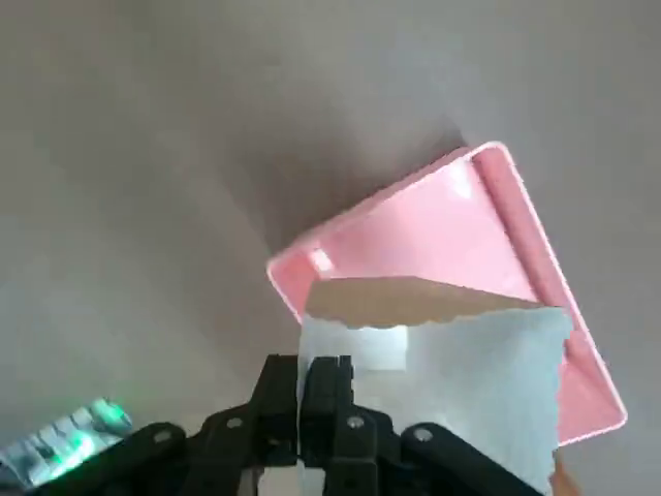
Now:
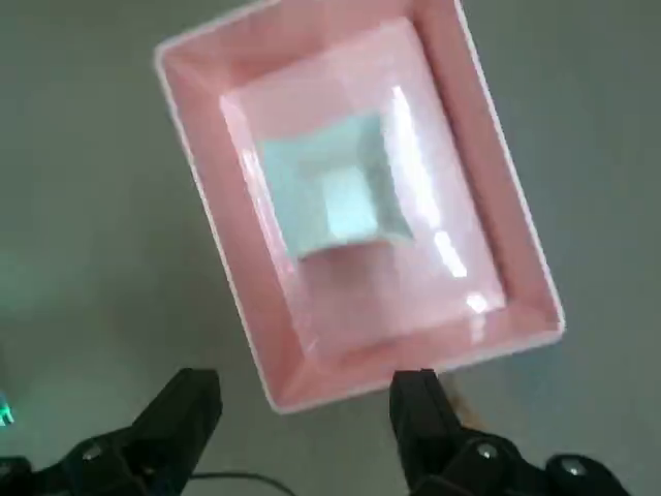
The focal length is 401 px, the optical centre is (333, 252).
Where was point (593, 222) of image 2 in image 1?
[637, 295]
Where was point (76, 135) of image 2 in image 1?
[178, 289]
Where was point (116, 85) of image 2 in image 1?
[201, 243]
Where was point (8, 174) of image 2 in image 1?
[128, 326]
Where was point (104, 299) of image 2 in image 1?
[240, 404]
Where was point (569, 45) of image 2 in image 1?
[613, 154]
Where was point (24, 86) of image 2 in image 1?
[118, 256]
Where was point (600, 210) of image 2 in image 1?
[643, 285]
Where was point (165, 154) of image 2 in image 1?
[262, 293]
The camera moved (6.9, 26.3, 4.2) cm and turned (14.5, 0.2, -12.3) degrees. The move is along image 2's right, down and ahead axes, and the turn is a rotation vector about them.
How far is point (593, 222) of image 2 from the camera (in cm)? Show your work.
Same point in image 1: (637, 295)
Lens distortion: small
Without the rotation = (637, 295) rotated by (-14.5, -0.2, 12.3) degrees = (632, 473)
Shift in y = 473 - 222 = 251 px
Pixels from centre = 473 - 252 = 221 px
Depth = (focal length · move down - pixels from centre · move ahead) / shift = (401 · 26.3 - 221 · 4.2) / 251 = (10546.3 - 928.2) / 251 = 9618.1 / 251 = 38.3 cm
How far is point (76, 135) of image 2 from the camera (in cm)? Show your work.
Same point in image 1: (178, 289)
Lens distortion: small
Without the rotation = (178, 289) rotated by (-14.5, -0.2, 12.3) degrees = (153, 359)
Shift in y = 359 - 135 = 224 px
Pixels from centre = 359 - 252 = 107 px
Depth = (focal length · move down - pixels from centre · move ahead) / shift = (401 · 26.3 - 107 · 4.2) / 224 = (10546.3 - 449.4) / 224 = 10096.9 / 224 = 45.1 cm
